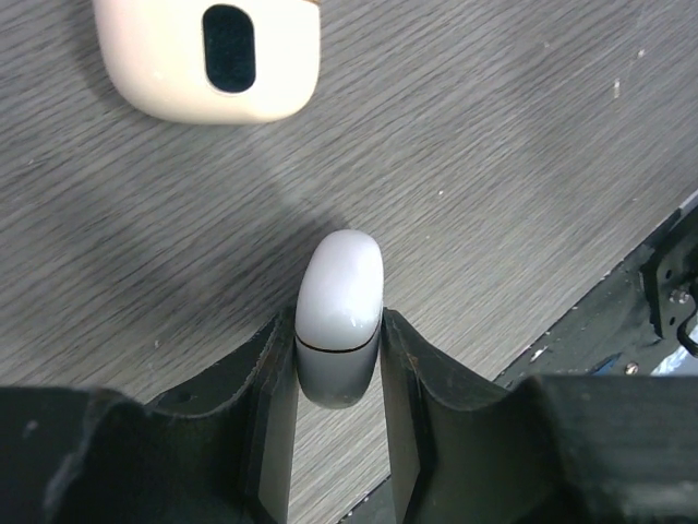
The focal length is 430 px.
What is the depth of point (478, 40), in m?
0.158
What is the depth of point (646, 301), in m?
0.267
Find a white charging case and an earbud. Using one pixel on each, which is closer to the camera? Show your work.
White charging case: at (178, 55), depth ≈ 9.5 cm
Earbud: at (340, 297), depth ≈ 11.7 cm
Compare the depths: 9.5 < 11.7
Answer: white charging case
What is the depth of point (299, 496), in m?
0.178
